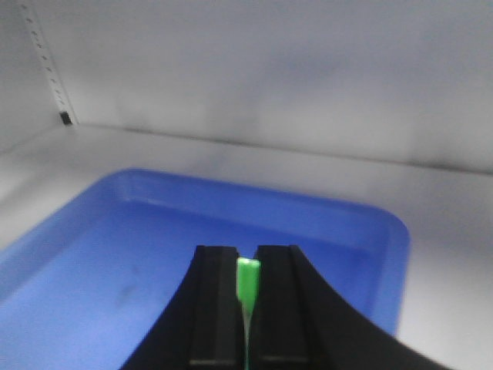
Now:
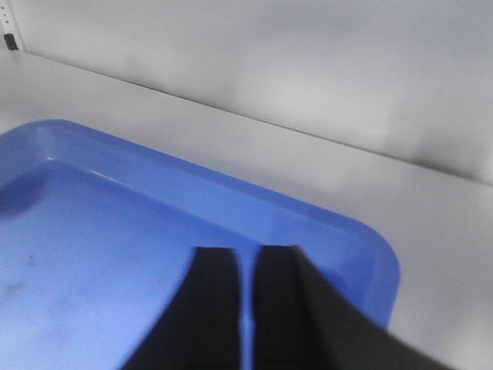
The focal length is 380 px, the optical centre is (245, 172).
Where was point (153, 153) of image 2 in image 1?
[209, 181]
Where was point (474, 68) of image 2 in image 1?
[445, 84]
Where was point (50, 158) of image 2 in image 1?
[128, 199]
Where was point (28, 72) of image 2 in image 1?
[87, 140]
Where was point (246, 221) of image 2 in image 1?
[289, 221]
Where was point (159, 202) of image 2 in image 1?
[219, 218]
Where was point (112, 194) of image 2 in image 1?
[182, 218]
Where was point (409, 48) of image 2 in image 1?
[392, 76]
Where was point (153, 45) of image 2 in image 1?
[189, 103]
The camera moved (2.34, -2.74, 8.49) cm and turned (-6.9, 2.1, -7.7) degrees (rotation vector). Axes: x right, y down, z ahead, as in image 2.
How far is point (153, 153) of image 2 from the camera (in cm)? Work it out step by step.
Match in image 1: (209, 181)
Lens distortion: small
Without the rotation = (209, 181) rotated by (6.9, -2.1, 7.7) degrees = (197, 129)
Parallax in x = 197 - 153 = 44 px
Pixels from centre = 197 - 245 = -48 px
Depth = (focal length * move right - pixels from centre * move ahead) / parallax = (380 * 2.34 - (-48) * 8.49) / 44 = (889.2 - (-407.52)) / 44 = 1296.72 / 44 = 29.5 cm
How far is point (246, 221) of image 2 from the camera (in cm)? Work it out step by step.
Match in image 1: (289, 221)
Lens distortion: small
Without the rotation = (289, 221) rotated by (6.9, -2.1, 7.7) degrees = (271, 179)
Parallax in y = 179 - 221 = -42 px
Pixels from centre = 179 - 172 = 7 px
Depth = (focal length * move down - pixels from centre * move ahead) / parallax = (380 * (-2.74) - 7 * 8.49) / (-42) = (-1041.2 - 59.43) / (-42) = -1100.63 / (-42) = 26.2 cm
